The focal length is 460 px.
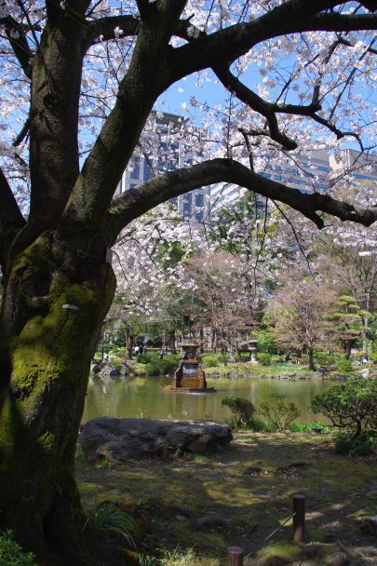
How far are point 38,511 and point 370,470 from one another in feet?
14.3

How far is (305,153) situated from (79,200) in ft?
22.3

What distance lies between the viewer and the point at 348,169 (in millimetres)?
6663

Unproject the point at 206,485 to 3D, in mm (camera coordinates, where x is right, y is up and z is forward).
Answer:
(191, -2189, 4994)

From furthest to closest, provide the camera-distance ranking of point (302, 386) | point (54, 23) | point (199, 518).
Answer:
1. point (302, 386)
2. point (199, 518)
3. point (54, 23)

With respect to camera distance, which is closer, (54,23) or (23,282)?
(23,282)

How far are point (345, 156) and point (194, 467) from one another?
18.6 feet

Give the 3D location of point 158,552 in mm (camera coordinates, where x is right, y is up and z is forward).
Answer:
(-198, -1793, 3072)

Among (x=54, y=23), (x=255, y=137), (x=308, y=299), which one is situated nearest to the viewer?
(x=54, y=23)

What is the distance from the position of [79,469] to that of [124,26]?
4.96 metres

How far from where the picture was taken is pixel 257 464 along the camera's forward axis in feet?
19.5

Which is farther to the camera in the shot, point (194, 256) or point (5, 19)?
point (194, 256)

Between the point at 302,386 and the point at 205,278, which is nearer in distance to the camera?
the point at 302,386

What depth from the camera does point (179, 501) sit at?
14.4ft

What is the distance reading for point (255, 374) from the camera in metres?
24.3

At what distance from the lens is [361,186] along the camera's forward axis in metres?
11.3

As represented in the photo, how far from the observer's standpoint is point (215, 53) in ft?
9.66

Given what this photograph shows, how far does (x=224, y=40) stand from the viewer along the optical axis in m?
2.89

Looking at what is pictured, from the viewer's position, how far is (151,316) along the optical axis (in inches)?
983

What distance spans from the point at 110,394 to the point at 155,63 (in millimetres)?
14707

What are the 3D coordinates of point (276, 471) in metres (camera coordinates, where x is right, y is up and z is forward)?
(1.08, -2.30, 5.64)

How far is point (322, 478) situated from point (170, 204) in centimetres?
850

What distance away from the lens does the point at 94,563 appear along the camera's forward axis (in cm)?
252
